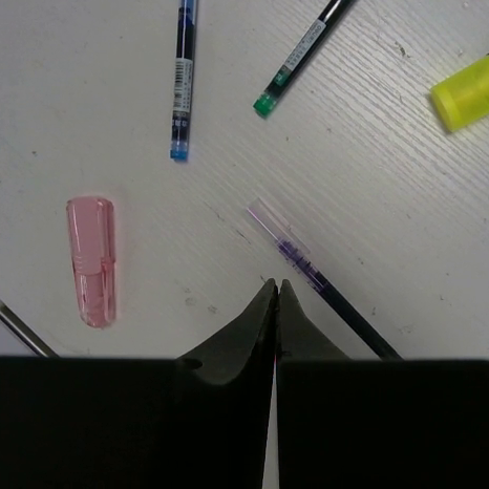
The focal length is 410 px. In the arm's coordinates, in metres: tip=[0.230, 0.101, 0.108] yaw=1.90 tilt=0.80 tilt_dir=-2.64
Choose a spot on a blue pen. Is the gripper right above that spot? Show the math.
Blue pen: pixel (188, 52)
Where the gripper would land: (312, 254)
Offset right in the image ≈ -0.072 m
Offset up in the image ≈ 0.117 m
Image right, in the arm's axes = (cos(yaw), sin(yaw)) = (cos(1.90), sin(1.90)) = (-0.323, 0.946)
Image up, in the arm's axes = (-sin(yaw), cos(yaw)) = (-0.946, -0.323)
Move = offset right × image right + offset up × image up = -0.072 × (-0.323, 0.946) + 0.117 × (-0.946, -0.323) = (-0.087, -0.106) m
Goal = tip + move = (0.230, 0.101) + (-0.087, -0.106) = (0.143, -0.005) m
Distance to move = √((-0.087)² + (-0.106)²) = 0.137 m
Lined up (within 0.02 m)? 0.137 ≥ 0.02, so no
